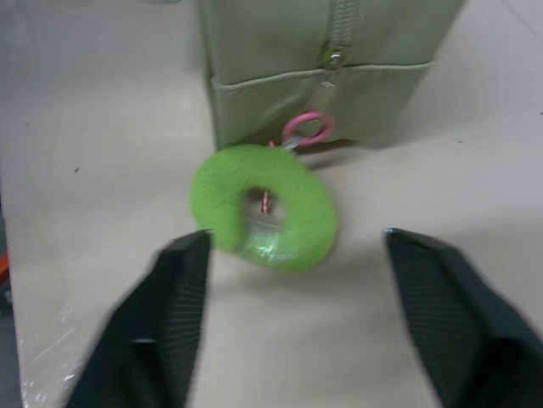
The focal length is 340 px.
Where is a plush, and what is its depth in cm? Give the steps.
Location: (236, 170)
Edge pixels: (195, 175), (335, 233)
Span in the image = sqrt((335 - 195)^2 + (233 - 175)^2) = 152 px
Real span: about 7.4 cm
Depth = focal length * real span / span in the image = 340 * 7.4 / 152 = 16.6 cm
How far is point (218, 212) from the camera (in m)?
0.160
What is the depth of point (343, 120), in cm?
17.2
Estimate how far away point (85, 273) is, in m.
0.164
